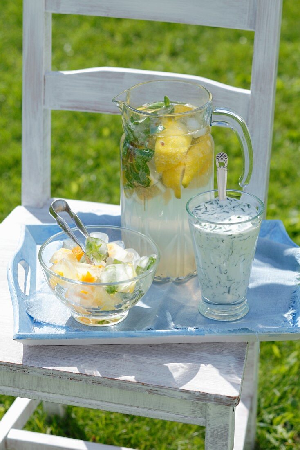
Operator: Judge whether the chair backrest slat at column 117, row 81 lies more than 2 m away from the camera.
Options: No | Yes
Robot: No
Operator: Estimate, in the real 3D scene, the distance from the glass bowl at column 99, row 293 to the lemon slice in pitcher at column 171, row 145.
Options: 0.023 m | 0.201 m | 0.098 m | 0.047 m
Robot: 0.201 m
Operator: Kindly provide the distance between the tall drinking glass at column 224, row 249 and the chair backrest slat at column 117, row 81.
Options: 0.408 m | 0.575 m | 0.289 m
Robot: 0.408 m
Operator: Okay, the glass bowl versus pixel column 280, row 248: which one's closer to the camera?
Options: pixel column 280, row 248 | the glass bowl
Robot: the glass bowl
